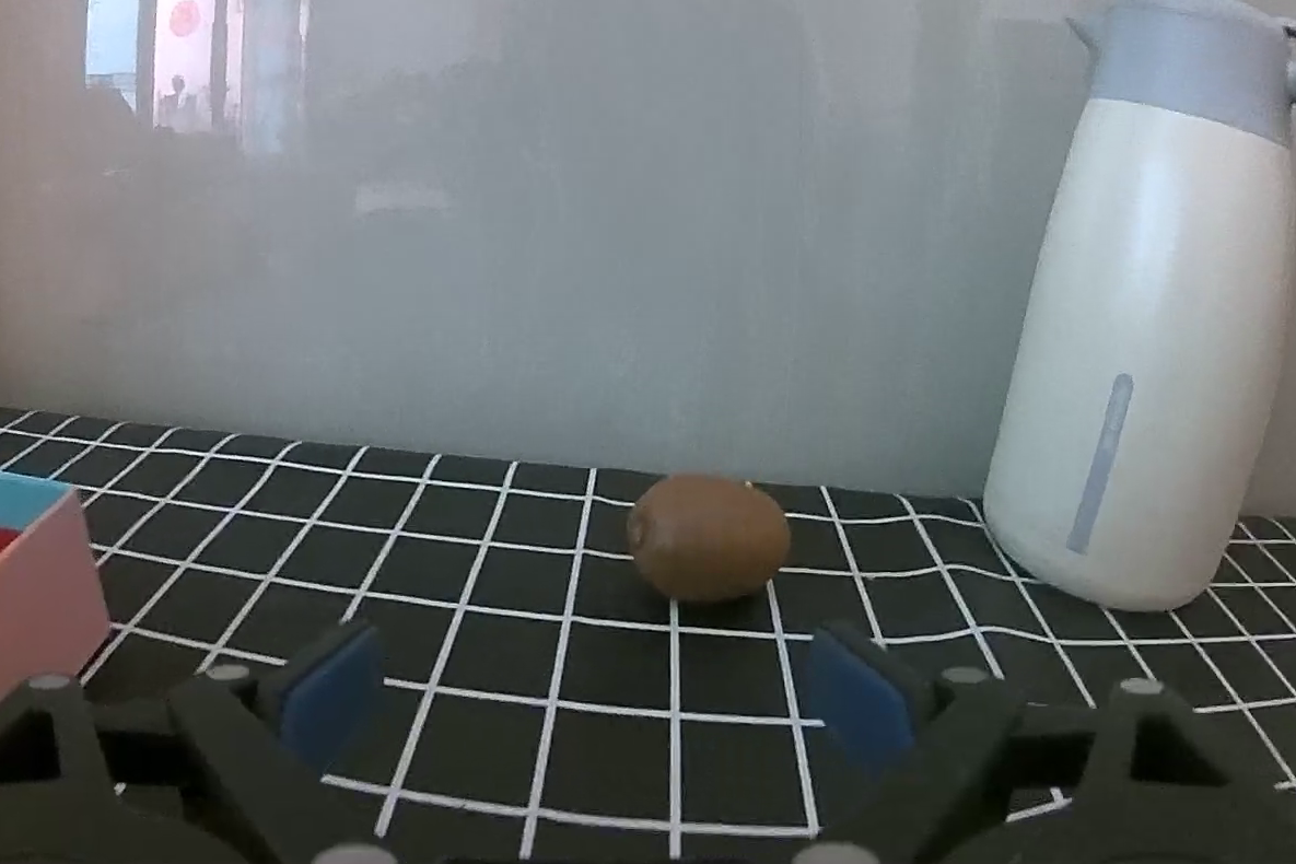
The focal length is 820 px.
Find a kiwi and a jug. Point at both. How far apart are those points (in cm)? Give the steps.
Kiwi: pixel (704, 539), depth ≈ 28.5 cm
Jug: pixel (1160, 298), depth ≈ 25.9 cm
Gap in the image plane ≈ 20.1 cm
Depth gap = 28.5 - 25.9 = 2.6 cm
Distance = sqrt(gap in the image plane^2 + depth gap^2) = sqrt(20.1^2 + 2.6^2) = 20.3 cm
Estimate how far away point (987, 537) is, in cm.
35.7
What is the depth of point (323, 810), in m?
0.063
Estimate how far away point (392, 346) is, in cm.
42.2
